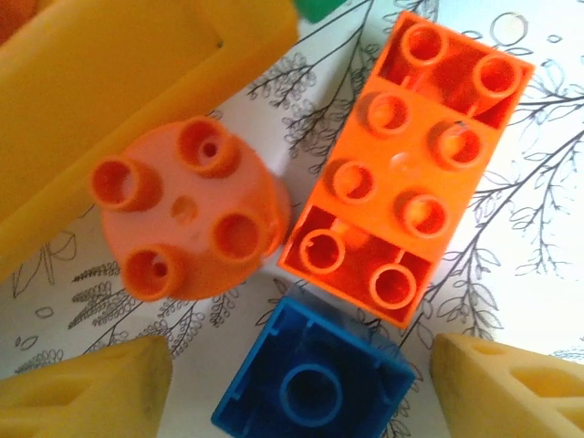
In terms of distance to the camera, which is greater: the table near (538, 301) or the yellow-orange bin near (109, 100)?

the table

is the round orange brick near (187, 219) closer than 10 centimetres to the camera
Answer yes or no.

Yes

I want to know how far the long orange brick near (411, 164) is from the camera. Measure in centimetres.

7.6 centimetres.

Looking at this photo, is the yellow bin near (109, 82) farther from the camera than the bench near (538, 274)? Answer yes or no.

No

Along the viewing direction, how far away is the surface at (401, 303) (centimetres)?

About 7.2 centimetres from the camera.

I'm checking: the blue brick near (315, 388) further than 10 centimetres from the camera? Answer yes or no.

No

